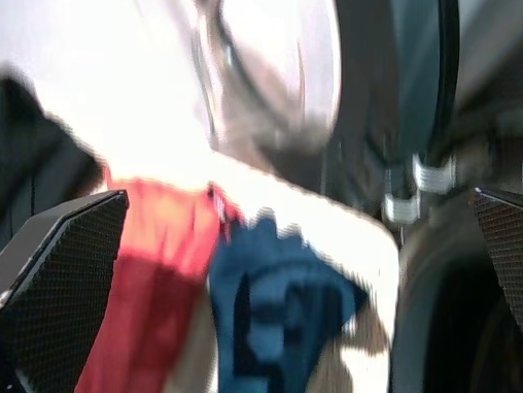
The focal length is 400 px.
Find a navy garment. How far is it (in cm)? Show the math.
Position in the image: (278, 312)
Opposite edges: (213, 314), (356, 314)
Size in the image = 356 − 213 = 143 px
Physical size ≈ 12.3 cm
Depth = focal length × physical size / size in the image = 400 × 12.3 / 143 = 34.4 cm
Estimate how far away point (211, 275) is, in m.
0.349
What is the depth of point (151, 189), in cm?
35.3
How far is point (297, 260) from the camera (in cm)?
34.9
